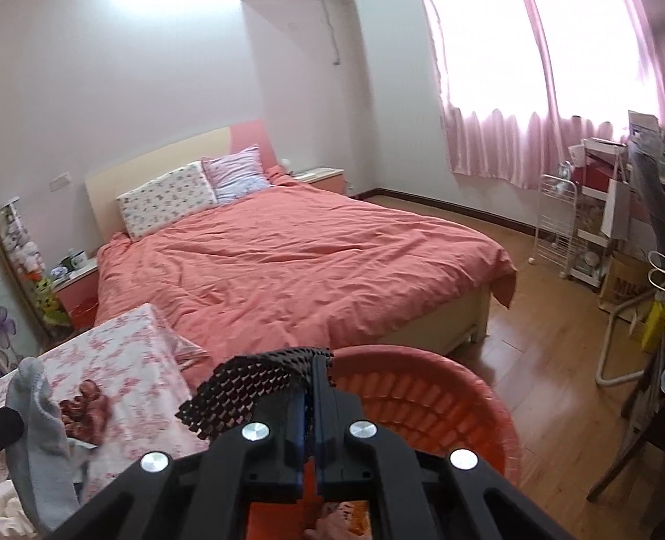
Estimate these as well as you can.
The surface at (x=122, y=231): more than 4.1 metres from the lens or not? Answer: No
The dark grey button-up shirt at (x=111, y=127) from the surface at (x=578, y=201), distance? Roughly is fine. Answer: I don't see any dark grey button-up shirt in this image.
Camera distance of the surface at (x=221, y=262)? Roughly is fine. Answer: 1.3 metres or so.
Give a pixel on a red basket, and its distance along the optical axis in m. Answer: (x=441, y=400), 0.3 metres
